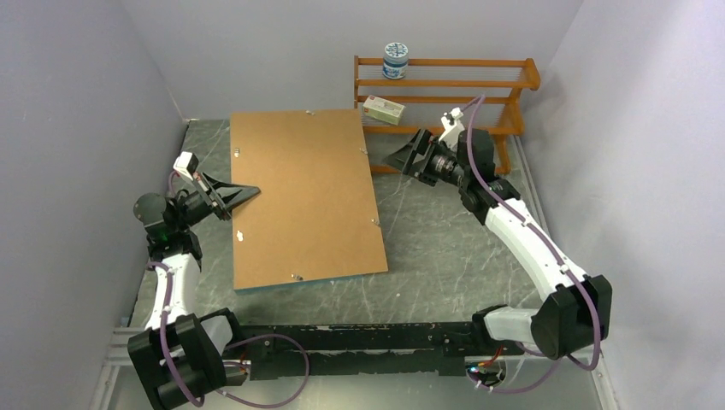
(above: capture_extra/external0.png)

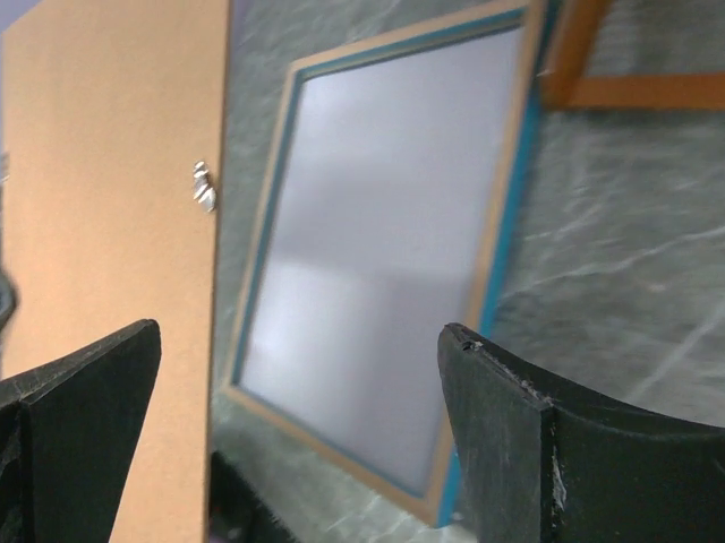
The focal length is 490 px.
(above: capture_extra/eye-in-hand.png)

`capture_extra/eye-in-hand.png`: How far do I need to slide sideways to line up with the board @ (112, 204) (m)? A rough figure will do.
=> Left: 0.10 meters
